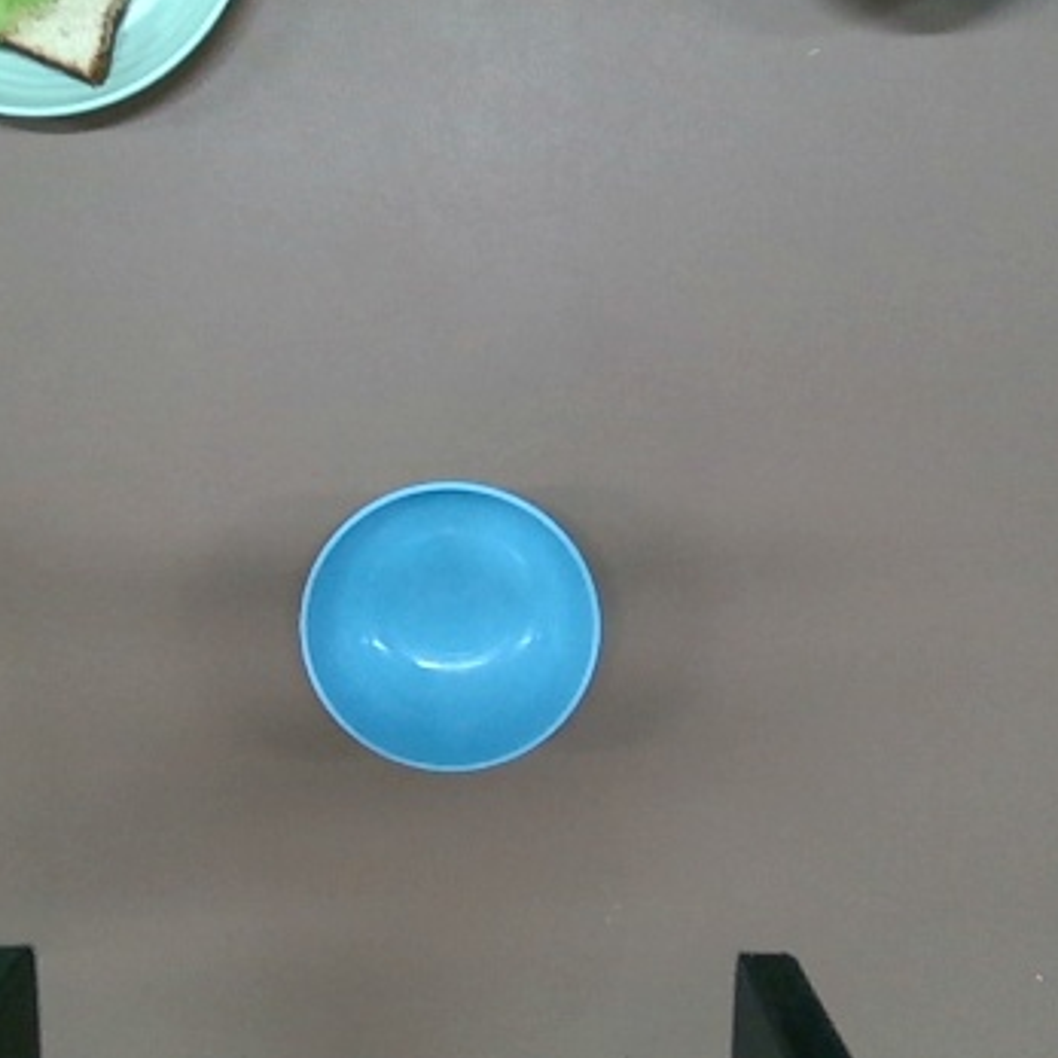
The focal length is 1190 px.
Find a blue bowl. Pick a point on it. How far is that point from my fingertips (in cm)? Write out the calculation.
Where the fingertips would meet: at (392, 978), depth ≈ 16.4 cm
Blue bowl: at (446, 602), depth ≈ 57.6 cm
Forward = object depth - fingertip depth = 57.6 - 16.4 = 41.2 cm
Right of the fingertips ≈ 0.1 cm
Down from the fingertips ≈ -2.8 cm
Distance = √(forward² + right² + down²) = √(41.2² + 0.1² + (-2.8)²) = 41.3 cm
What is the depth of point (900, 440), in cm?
56.7
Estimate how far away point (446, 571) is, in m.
0.572
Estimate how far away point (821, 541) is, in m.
0.577
